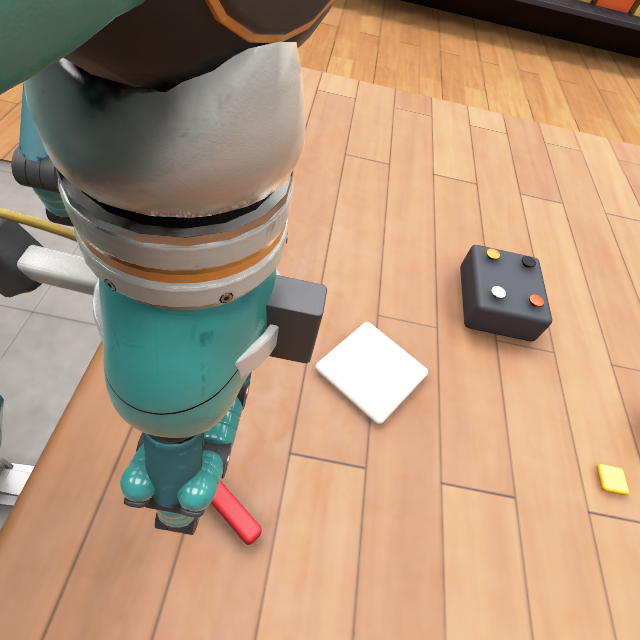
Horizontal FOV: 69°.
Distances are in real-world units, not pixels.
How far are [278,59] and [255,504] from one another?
425 mm

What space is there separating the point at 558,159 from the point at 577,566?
0.764 m

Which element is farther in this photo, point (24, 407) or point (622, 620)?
point (24, 407)

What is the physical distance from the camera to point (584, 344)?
0.628 m

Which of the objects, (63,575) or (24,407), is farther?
(24,407)

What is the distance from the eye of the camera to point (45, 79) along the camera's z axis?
0.094m

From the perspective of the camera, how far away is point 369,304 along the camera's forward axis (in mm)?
609

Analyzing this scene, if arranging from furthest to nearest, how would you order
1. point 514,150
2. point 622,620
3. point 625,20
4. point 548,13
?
point 548,13 > point 625,20 > point 514,150 > point 622,620

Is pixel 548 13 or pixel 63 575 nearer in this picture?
pixel 63 575

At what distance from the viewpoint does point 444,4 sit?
3575 millimetres

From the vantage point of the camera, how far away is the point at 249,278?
4.92 inches

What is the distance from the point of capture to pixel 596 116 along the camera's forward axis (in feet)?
9.524

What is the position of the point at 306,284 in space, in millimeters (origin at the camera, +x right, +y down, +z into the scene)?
(-5, -12, 160)

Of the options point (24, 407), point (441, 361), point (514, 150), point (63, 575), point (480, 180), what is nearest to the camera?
point (63, 575)

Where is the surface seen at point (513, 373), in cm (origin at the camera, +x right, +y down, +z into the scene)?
(24.3, 6.7, 57.9)

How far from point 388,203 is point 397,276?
0.160 metres

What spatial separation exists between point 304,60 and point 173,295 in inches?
118.85

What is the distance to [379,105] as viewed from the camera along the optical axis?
36.78 inches

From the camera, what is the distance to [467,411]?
535 millimetres

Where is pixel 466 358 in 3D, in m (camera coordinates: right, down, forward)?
(0.184, 0.048, 0.581)

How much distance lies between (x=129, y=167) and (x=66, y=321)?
5.070 feet

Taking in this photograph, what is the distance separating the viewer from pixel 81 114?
89mm
